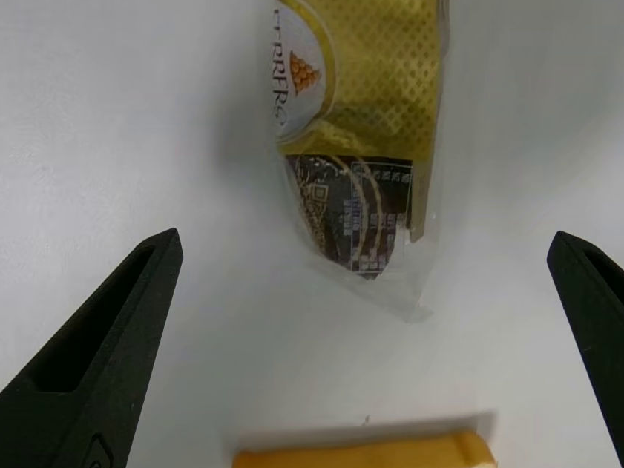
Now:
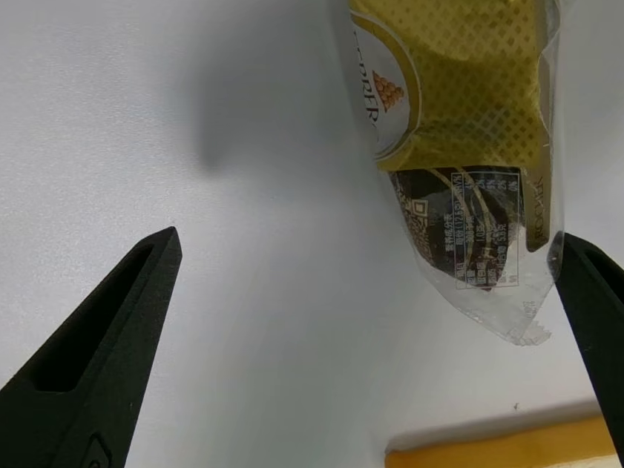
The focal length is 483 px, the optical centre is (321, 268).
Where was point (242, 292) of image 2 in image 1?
[113, 256]
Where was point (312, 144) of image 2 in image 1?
[211, 120]
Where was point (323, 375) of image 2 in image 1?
[184, 359]
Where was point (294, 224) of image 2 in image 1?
[180, 196]
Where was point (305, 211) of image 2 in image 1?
[193, 185]
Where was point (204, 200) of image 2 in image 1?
[89, 152]
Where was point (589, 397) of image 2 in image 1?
[437, 416]
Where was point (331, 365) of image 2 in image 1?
[194, 349]
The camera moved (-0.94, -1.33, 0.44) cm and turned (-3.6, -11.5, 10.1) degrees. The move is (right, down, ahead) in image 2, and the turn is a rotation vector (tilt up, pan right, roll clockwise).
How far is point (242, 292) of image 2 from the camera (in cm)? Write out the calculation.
Match in image 1: (113, 256)
Lens distortion: small
With the camera's turn undone = (113, 256) rotated by (3.6, 11.5, -10.1) degrees = (218, 254)
Shift in y = 254 − 292 = -38 px
Pixels from centre = 254 − 268 = -14 px
Depth = (focal length × move down − pixels from centre × move ahead) ÷ shift = (483 × (-1.33) − (-14) × 0.44) ÷ (-38) = (-642.39 − (-6.16)) ÷ (-38) = -636.23 ÷ (-38) = 16.7 cm
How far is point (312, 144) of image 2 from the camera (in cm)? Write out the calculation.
Match in image 1: (211, 120)
Lens distortion: small
With the camera's turn undone = (211, 120) rotated by (3.6, 11.5, -10.1) degrees = (282, 104)
Shift in y = 104 − 144 = -40 px
Pixels from centre = 104 − 268 = -164 px
Depth = (focal length × move down − pixels from centre × move ahead) ÷ shift = (483 × (-1.33) − (-164) × 0.44) ÷ (-40) = (-642.39 − (-72.16)) ÷ (-40) = -570.23 ÷ (-40) = 14.3 cm
